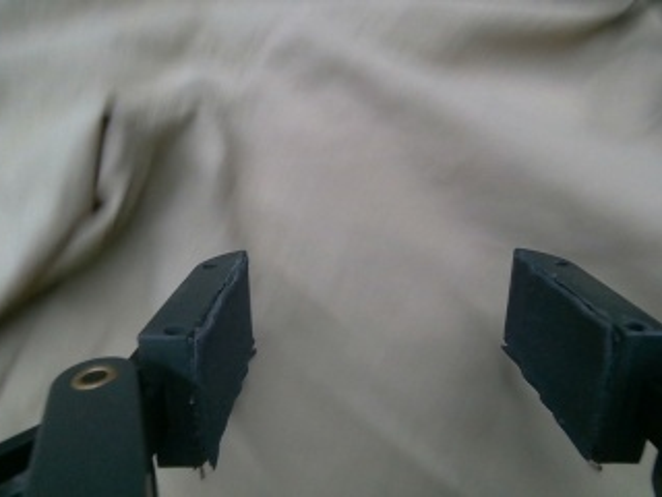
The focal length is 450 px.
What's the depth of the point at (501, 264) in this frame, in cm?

14.8 cm

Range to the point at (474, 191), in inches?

5.9 in

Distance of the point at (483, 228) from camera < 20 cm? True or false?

True

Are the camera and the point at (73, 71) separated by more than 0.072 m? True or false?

True

